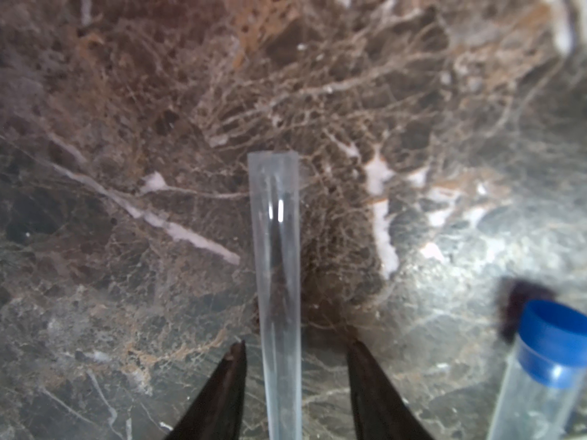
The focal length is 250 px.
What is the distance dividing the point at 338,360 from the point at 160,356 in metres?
0.084

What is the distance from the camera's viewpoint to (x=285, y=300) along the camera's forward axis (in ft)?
0.313

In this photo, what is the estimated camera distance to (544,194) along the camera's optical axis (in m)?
0.069

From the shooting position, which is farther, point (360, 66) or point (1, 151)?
point (1, 151)

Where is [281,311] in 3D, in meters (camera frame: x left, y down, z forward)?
(0.005, 0.033, 0.097)

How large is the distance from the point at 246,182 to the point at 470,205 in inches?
2.78

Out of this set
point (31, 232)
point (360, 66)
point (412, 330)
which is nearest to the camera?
point (360, 66)

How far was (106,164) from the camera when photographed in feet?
0.310

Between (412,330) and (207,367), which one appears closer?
(412,330)

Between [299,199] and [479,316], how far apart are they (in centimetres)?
7.1

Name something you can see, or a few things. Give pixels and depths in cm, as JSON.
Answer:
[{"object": "uncapped test tube", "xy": [277, 247], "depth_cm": 9.0}]

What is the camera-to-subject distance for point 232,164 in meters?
0.085

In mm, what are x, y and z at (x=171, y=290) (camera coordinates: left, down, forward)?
(52, 28, 107)

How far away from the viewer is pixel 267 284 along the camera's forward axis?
0.312 ft

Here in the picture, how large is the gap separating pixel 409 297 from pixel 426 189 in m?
0.035

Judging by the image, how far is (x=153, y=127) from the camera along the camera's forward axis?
86mm

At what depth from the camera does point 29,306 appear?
12.9cm

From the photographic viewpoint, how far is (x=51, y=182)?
0.337ft
